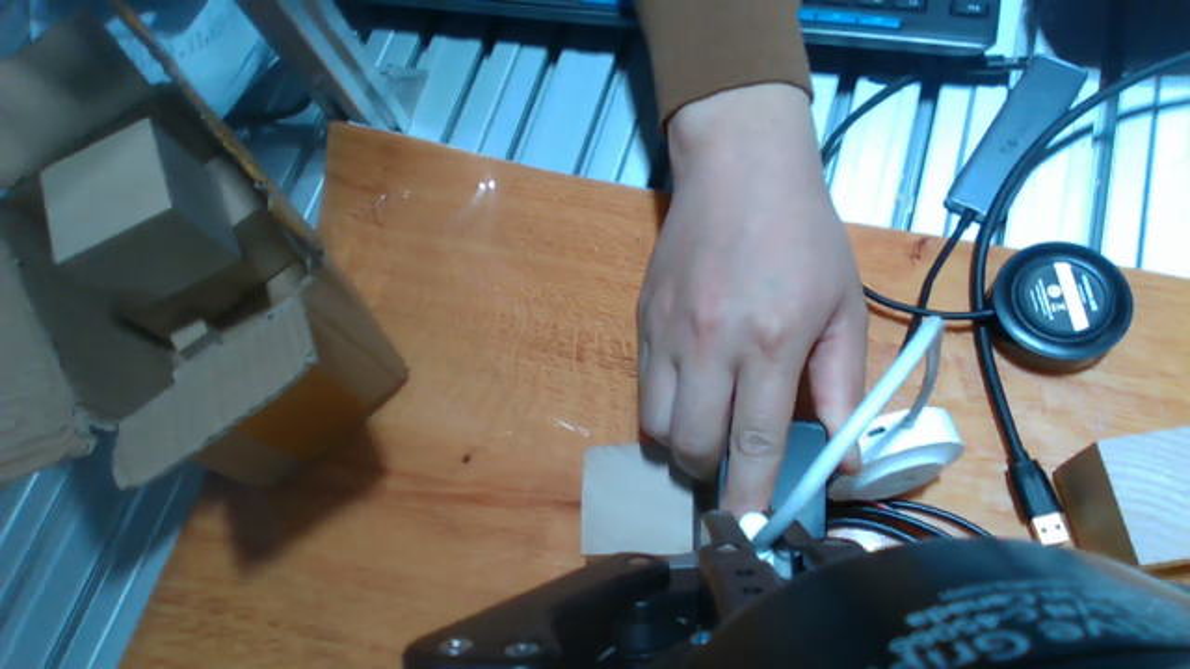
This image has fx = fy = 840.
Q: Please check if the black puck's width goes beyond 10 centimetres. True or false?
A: false
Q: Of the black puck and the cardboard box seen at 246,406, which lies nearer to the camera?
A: the cardboard box
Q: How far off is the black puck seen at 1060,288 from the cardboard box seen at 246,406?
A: 35.6 centimetres
